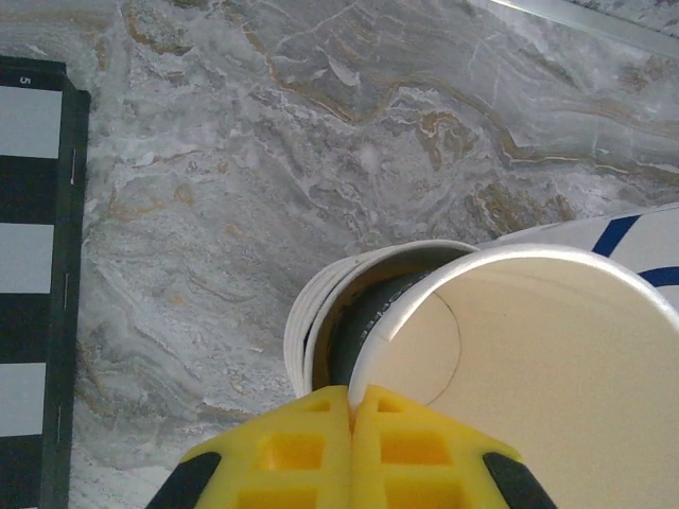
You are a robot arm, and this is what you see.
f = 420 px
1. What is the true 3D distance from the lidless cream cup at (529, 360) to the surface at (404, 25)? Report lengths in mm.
306 millimeters
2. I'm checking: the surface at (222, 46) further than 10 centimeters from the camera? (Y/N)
Y
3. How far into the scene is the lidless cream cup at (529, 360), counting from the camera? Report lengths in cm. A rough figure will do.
13 centimeters
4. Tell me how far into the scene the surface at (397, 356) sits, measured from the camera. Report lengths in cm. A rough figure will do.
17 centimeters
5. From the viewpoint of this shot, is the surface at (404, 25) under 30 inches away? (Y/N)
Y
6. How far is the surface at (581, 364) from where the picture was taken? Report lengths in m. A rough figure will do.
0.12 meters
